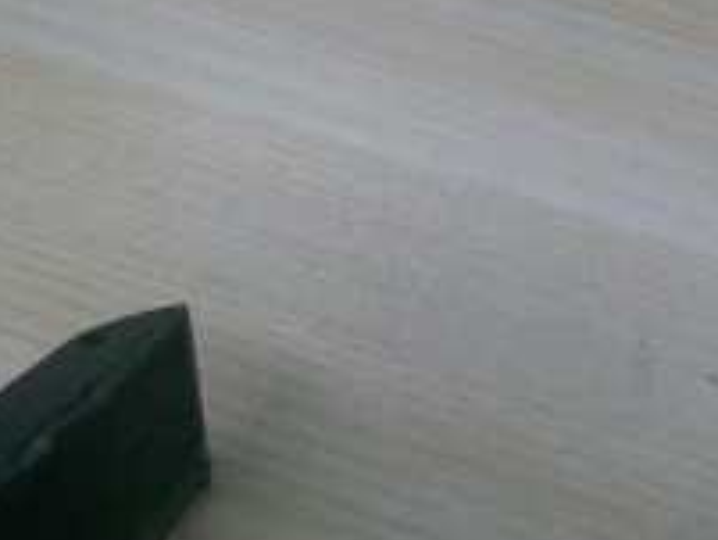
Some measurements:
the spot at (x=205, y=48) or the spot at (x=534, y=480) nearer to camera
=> The spot at (x=534, y=480).
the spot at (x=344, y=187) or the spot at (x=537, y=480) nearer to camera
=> The spot at (x=537, y=480).
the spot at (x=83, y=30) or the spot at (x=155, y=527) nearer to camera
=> The spot at (x=155, y=527).
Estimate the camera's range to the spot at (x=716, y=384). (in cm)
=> Approx. 9.6 centimeters.
